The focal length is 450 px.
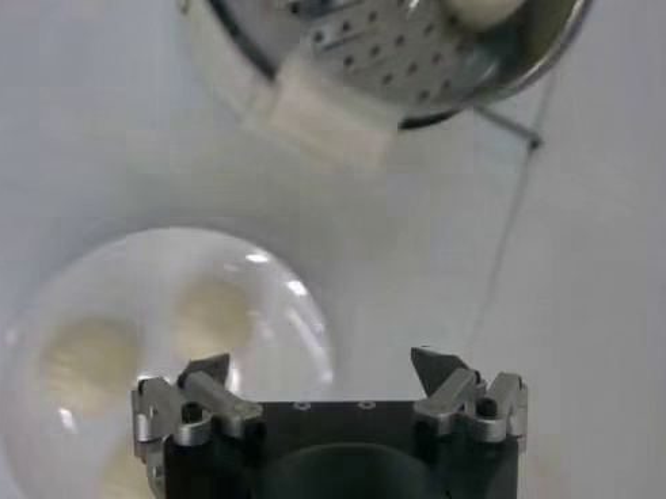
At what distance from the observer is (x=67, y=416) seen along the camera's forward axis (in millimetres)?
388

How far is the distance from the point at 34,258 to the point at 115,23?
0.742 feet

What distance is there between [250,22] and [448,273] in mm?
368

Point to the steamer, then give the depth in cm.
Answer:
(408, 61), 35.5 cm

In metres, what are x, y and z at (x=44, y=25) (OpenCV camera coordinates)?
(-0.254, -0.198, 0.377)

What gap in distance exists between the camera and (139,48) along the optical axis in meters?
0.407

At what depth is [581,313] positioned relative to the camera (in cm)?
63.7

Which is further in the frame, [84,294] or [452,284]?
[452,284]

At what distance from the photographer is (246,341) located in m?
0.449

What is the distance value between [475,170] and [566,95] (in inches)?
7.01

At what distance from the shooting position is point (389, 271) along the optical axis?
1.699ft

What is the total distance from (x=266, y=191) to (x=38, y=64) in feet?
0.761

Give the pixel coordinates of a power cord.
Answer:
[509, 128]

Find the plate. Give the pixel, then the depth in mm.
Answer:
[274,290], 448 mm

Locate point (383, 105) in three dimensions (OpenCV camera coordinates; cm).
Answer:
(3.1, -9.0, 28.2)

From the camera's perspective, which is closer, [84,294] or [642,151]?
[84,294]

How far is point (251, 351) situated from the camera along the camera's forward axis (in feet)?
1.485

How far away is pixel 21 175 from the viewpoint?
373 millimetres

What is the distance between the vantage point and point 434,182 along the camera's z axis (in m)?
0.536

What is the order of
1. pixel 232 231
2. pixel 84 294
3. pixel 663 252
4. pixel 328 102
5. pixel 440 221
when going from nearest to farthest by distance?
1. pixel 328 102
2. pixel 84 294
3. pixel 232 231
4. pixel 440 221
5. pixel 663 252
